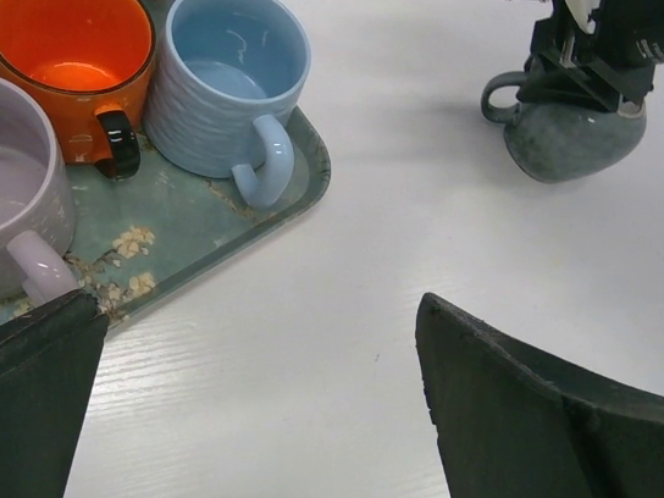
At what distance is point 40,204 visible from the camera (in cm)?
23.1

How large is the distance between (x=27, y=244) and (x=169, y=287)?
0.352 ft

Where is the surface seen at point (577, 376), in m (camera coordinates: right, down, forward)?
(0.040, 0.021, 0.092)

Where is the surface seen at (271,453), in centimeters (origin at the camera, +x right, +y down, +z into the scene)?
(-3.8, 12.5, 32.3)

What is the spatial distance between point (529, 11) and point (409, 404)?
1.473ft

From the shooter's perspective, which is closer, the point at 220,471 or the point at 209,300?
the point at 220,471

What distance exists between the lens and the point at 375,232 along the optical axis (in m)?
0.41

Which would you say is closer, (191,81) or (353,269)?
(191,81)

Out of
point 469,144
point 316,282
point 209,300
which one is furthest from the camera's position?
point 469,144

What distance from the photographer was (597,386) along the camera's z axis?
87 mm

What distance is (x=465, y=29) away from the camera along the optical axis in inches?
21.11

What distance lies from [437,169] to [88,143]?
0.923 ft

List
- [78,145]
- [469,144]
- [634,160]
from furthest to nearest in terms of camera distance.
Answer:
[634,160] → [469,144] → [78,145]

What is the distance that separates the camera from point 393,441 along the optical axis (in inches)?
14.10

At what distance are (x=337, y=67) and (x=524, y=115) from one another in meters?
0.16

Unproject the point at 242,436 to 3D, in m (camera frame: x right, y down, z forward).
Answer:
(-0.055, 0.114, 0.319)

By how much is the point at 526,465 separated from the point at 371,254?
31.7 centimetres

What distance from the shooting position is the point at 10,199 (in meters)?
0.30

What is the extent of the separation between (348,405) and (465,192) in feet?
0.69

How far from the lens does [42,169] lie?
0.31 meters

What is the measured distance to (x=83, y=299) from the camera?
12.9cm

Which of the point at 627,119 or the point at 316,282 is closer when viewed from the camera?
the point at 316,282

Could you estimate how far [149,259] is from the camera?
327 millimetres
